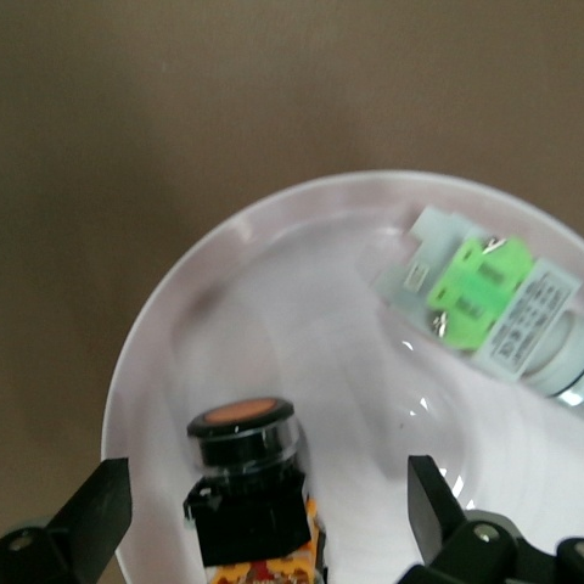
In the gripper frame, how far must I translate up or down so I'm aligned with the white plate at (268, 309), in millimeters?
up by 54 mm
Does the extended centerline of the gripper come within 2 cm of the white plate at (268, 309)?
nope
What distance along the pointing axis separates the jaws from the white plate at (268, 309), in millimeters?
9 mm
